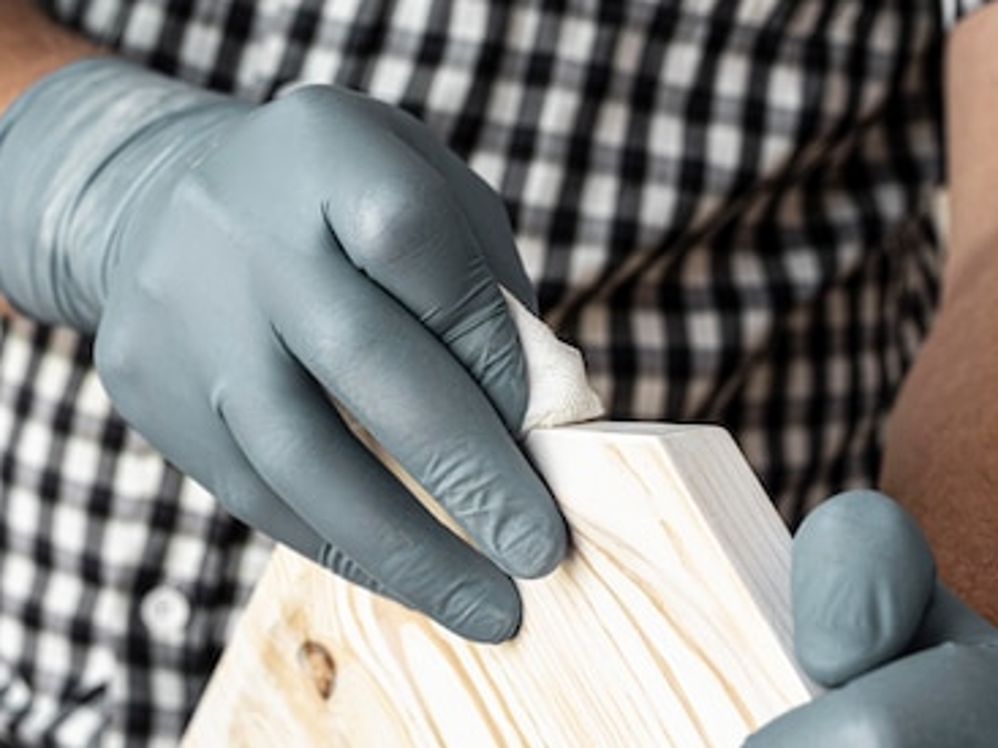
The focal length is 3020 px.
The gray latex glove at pixel (286, 316) and point (991, 512) sit about 25.6 cm from each other.
Going straight from point (314, 471) to point (300, 395) covers 2.1 cm.
Depth-wise, of point (719, 123) and point (300, 395), the nearer is point (300, 395).
The distance from the camera to point (991, 512) is 92.7 cm.
Relative to the camera, the gray latex glove at pixel (286, 316) sits at a depth of 78.3 cm.
The distance from the camera to point (314, 471) is 78.8 cm.
